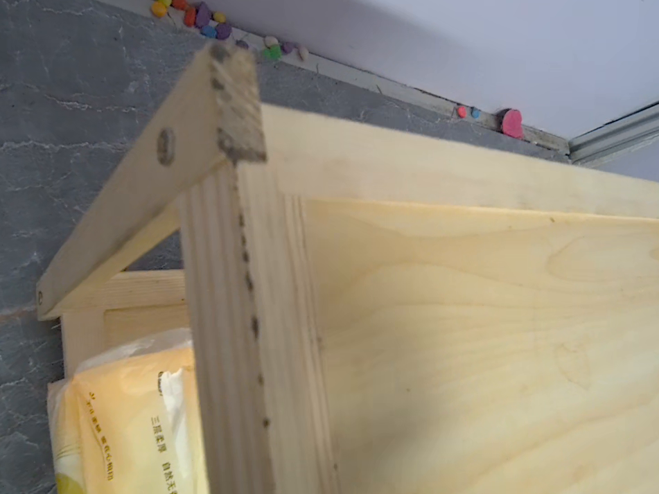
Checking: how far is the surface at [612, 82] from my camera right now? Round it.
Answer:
24 inches
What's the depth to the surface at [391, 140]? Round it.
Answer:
5 inches
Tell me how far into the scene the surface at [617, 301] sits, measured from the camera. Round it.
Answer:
7 inches
